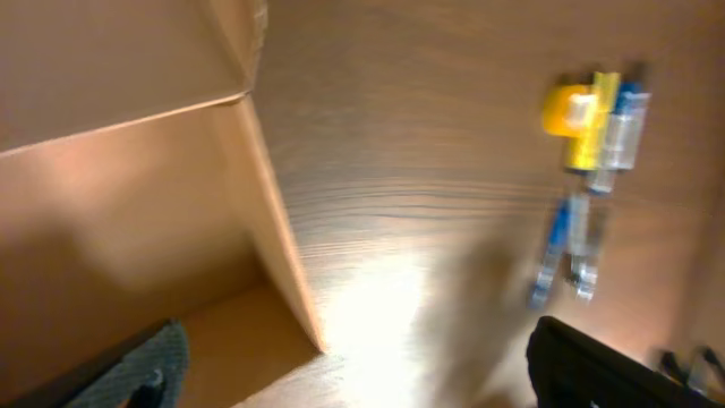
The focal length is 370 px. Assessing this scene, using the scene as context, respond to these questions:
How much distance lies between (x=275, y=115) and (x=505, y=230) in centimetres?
27.4

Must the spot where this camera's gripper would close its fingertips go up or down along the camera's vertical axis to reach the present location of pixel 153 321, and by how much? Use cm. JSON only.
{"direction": "down", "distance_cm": 4.3}

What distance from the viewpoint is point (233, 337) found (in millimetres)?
216

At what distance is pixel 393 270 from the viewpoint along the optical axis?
333 millimetres

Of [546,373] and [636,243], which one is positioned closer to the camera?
[546,373]

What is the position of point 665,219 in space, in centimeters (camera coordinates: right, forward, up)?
(49.1, 59.3, -2.3)

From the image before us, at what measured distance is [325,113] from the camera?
0.866ft

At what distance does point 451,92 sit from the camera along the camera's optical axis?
12.40 inches

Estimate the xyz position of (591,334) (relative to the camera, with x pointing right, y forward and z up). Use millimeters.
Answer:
(353, 565, -201)

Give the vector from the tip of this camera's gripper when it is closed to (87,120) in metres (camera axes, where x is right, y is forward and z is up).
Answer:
(-0.094, 0.029, 0.063)

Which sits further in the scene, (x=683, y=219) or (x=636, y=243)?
(x=683, y=219)

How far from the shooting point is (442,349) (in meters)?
0.395

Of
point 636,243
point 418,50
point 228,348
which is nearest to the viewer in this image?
point 228,348

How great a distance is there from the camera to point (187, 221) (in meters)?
0.236

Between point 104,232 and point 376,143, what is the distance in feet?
0.627

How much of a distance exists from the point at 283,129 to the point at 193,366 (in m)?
0.154

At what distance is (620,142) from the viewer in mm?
465

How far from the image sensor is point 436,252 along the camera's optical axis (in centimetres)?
35.4

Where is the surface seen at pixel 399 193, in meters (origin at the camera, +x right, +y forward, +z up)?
(0.030, 0.314, 0.010)

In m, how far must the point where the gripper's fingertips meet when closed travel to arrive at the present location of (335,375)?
0.265

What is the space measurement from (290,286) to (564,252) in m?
0.399

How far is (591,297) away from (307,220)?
0.470 metres

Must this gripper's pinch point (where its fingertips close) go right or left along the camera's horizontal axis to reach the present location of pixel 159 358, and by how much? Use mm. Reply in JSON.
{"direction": "left", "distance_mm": 45}

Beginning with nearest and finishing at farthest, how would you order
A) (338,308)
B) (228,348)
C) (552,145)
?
(228,348) → (338,308) → (552,145)

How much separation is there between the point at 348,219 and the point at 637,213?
1.587ft

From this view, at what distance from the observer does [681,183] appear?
588 millimetres

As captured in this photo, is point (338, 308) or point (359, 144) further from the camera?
point (338, 308)
